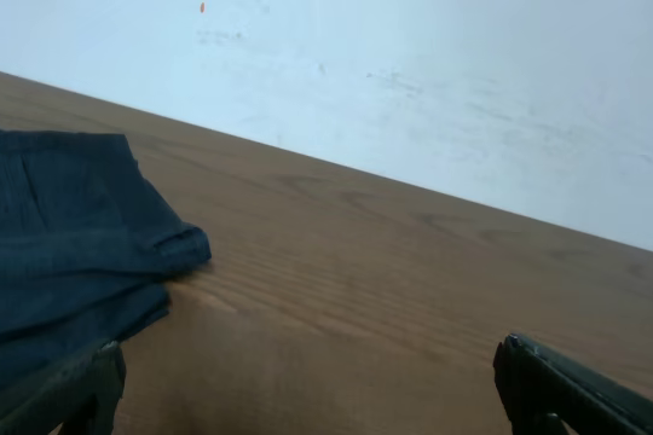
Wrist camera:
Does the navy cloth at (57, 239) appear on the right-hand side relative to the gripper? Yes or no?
No
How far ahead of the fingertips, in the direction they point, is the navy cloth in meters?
0.170 m
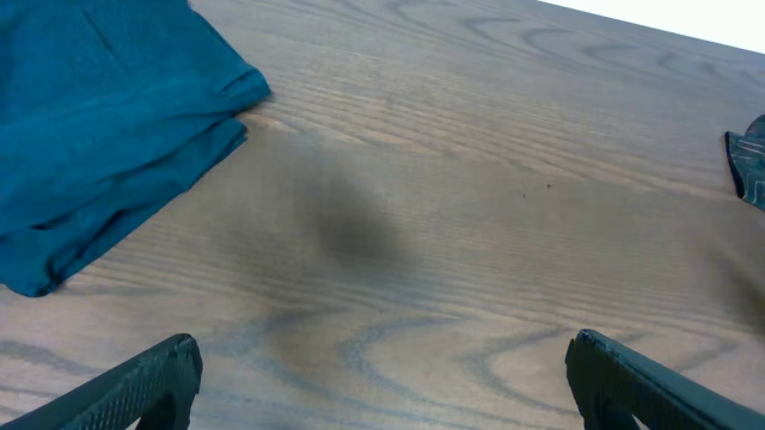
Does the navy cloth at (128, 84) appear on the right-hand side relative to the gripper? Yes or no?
No
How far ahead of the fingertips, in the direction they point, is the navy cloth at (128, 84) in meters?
0.309 m
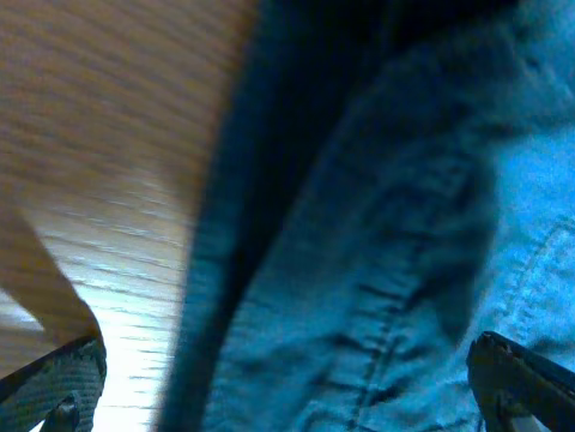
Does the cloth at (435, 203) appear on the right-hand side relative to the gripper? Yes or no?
Yes
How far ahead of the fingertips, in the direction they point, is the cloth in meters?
0.057 m
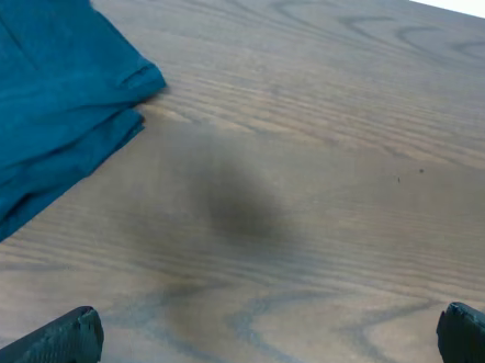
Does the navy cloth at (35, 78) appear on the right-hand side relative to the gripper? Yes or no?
No
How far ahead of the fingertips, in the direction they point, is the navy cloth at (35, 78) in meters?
0.308 m
